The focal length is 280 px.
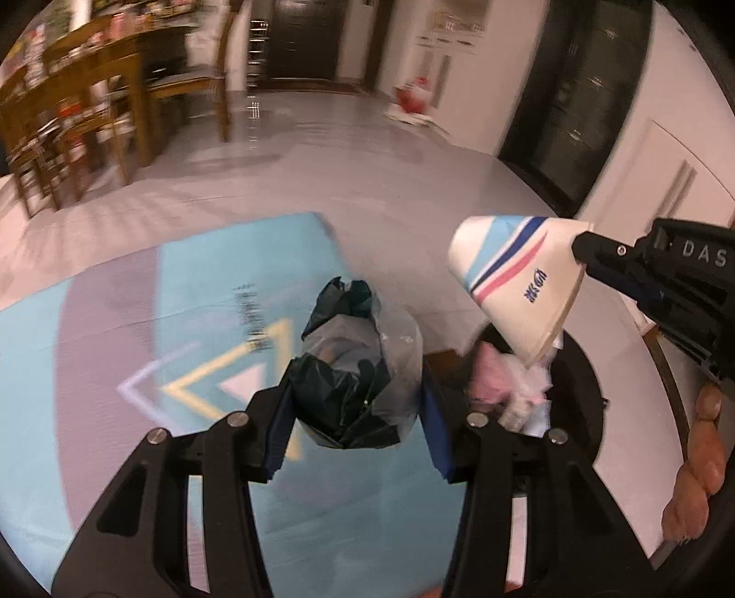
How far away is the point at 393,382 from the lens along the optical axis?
10.0cm

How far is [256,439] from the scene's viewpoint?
69 mm

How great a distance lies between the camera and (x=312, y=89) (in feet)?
8.537

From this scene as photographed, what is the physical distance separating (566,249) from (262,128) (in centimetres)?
190.0

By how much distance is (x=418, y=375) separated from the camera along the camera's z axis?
106 mm

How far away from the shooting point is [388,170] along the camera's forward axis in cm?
128.0

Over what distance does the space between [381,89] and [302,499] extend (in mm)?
3690

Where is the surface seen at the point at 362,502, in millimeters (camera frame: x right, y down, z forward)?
(5, 165, 182)

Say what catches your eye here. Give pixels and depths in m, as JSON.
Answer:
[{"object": "crumpled plastic bag", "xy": [356, 368], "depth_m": 0.101}, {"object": "black trash bin", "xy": [584, 368], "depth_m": 0.263}, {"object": "blue-and-purple play mat", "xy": [138, 322], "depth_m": 0.245}]

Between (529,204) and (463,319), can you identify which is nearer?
(463,319)

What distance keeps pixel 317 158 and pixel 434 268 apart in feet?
2.777

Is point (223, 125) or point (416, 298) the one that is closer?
point (416, 298)

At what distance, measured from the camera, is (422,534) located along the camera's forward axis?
0.543 ft

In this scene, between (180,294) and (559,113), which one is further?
(559,113)

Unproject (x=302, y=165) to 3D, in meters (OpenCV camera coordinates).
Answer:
(-0.251, -0.601, 1.194)

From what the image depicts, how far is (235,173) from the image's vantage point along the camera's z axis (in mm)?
1089

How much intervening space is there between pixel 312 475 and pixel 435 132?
8.105 feet

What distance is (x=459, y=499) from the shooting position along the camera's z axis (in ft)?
0.613
